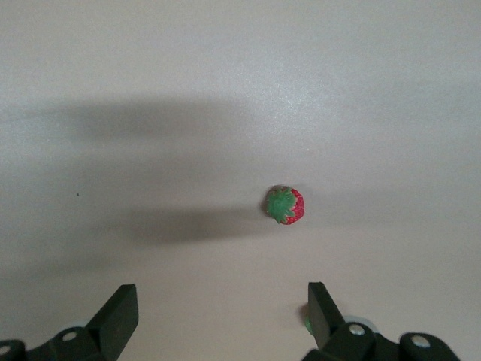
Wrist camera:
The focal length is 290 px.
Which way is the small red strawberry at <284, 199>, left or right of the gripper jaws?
I'd say right.
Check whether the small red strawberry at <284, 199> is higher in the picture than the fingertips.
Yes.
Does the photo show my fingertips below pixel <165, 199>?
Yes.
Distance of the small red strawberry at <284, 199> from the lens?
I'd estimate 24.1 cm.
